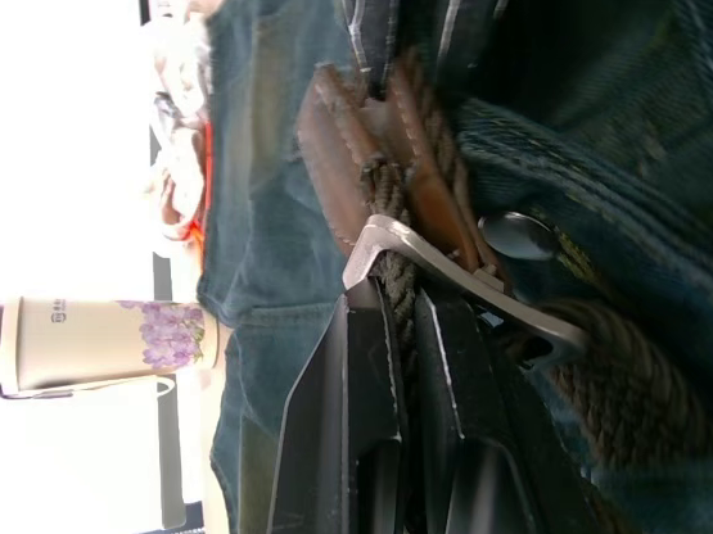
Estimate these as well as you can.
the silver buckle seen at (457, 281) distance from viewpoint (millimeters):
83
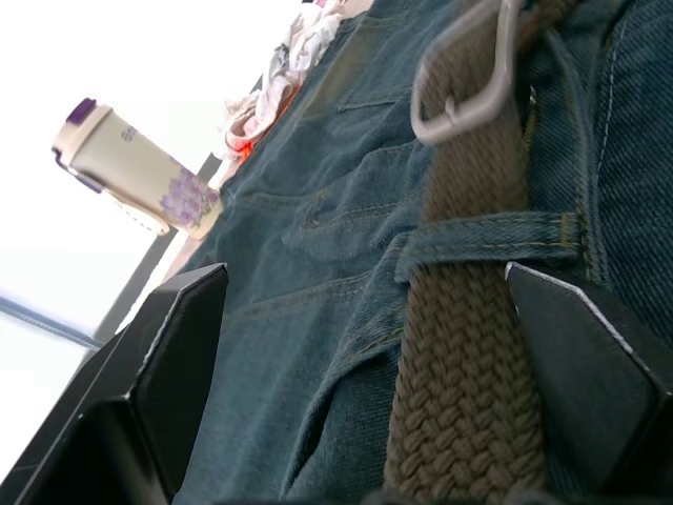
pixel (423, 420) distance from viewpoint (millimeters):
82
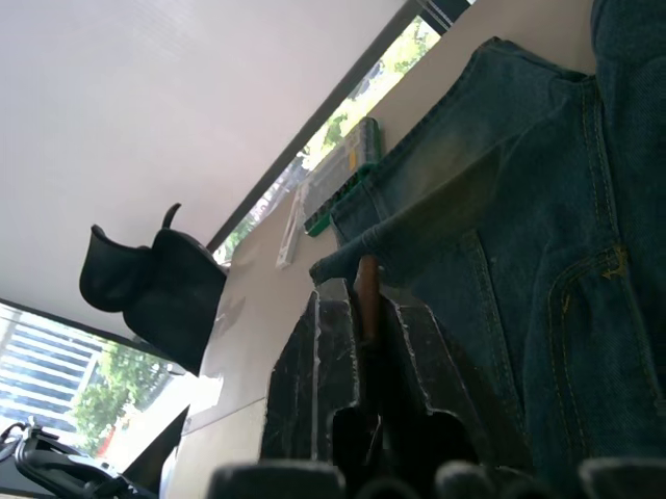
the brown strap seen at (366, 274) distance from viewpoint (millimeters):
87
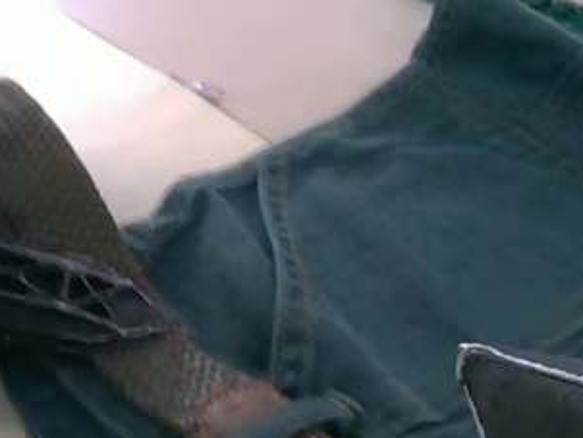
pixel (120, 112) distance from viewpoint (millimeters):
377
